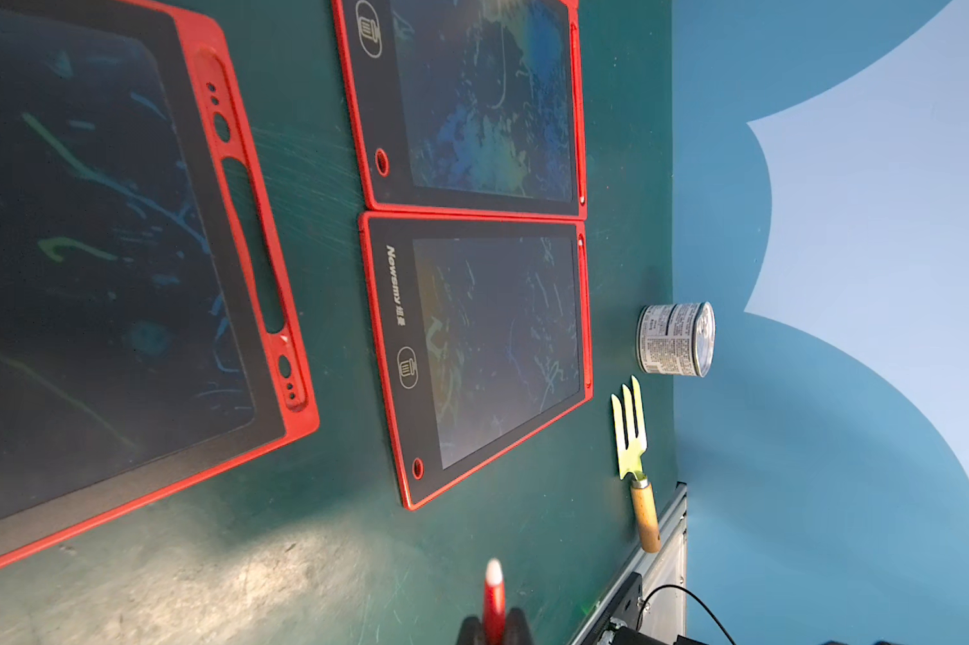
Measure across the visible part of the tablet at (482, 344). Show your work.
True span ≈ 14.2 cm
Opposite edges: (471, 218), (492, 458)
Apparent span = √((492 − 471)² + (458 − 218)²) = 241 px
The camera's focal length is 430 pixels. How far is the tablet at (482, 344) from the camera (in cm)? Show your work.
Depth = focal length × true span / apparent span = 430 × 14.2 / 241 = 25.3 cm
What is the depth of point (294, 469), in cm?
18.2
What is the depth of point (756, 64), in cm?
47.3
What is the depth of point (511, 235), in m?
0.284
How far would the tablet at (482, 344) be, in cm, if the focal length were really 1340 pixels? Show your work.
Depth = focal length × true span / apparent span = 1340 × 14.2 / 241 = 79.0 cm
